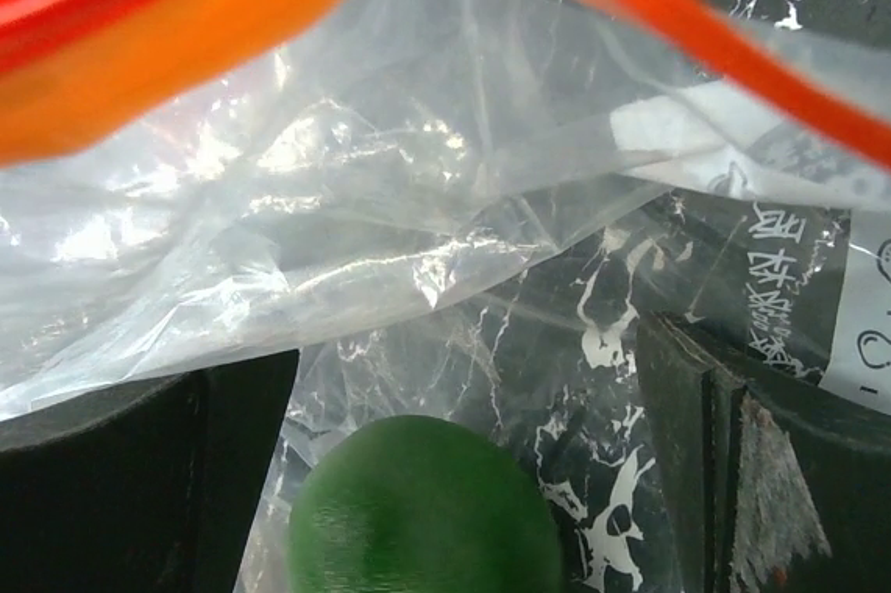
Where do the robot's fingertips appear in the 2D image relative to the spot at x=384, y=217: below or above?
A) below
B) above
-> A
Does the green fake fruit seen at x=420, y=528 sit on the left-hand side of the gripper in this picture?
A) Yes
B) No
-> A
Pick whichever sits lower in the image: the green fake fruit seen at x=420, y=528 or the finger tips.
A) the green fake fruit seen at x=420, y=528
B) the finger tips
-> A
